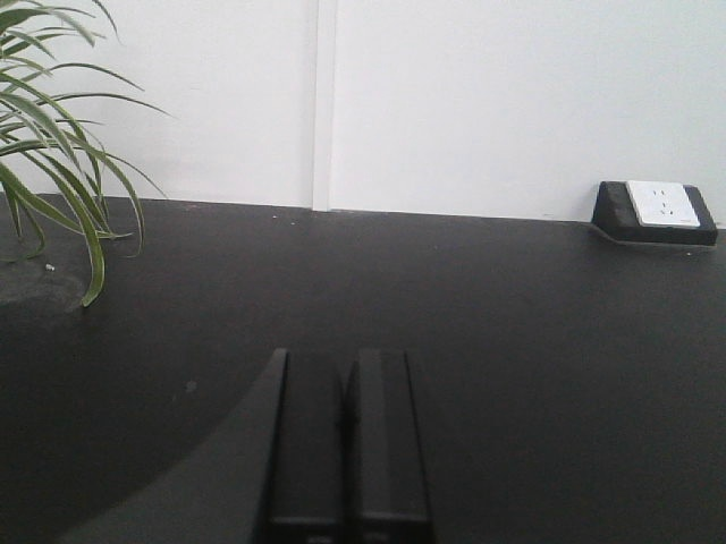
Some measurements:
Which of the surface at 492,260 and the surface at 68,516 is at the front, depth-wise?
Depth-wise, of the surface at 492,260 and the surface at 68,516, the nearer is the surface at 68,516.
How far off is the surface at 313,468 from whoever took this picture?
The distance between the lens and the surface at 313,468 is 8.5 cm.
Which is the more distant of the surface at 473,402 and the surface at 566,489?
Of the surface at 473,402 and the surface at 566,489, the more remote from the camera is the surface at 473,402.
